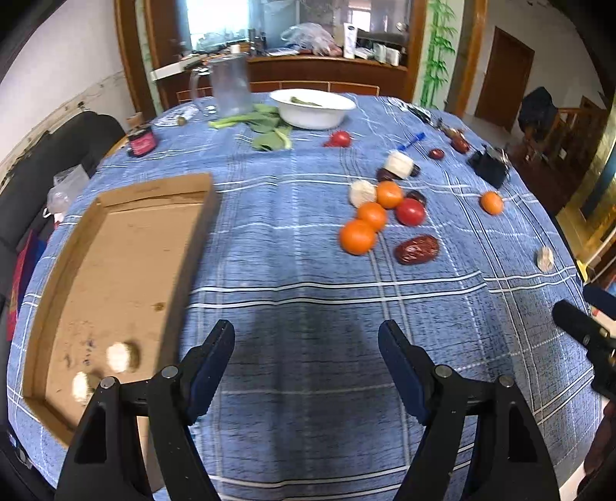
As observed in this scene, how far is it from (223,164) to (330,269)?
219 millimetres

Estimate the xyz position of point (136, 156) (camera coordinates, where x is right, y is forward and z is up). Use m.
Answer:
(-0.347, 0.356, 0.209)

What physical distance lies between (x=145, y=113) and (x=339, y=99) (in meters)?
1.39

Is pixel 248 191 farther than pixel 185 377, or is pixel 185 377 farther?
pixel 248 191

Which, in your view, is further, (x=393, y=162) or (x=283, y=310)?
(x=393, y=162)

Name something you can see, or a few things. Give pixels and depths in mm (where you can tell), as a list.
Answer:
- white bowl (312,110): 321 mm
- red tomato (411,211): 229 mm
- large wrinkled red date (417,249): 200 mm
- shallow cardboard tray (116,270): 200 mm
- clear jug (230,85)

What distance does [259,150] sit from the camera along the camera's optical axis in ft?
1.03

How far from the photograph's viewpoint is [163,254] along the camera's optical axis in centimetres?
21.4

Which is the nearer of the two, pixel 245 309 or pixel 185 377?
pixel 185 377

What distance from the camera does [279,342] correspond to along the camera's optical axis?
0.17 meters

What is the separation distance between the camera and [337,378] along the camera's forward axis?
153 mm

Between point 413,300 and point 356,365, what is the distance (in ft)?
0.25

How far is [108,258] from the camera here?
0.21 m

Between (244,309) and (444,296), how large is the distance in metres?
0.18

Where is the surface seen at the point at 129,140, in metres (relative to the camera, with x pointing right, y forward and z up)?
(-0.350, 0.325, 0.236)

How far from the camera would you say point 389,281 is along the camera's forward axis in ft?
0.66

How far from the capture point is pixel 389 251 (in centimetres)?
22.2

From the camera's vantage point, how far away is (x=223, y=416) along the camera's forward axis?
133 mm
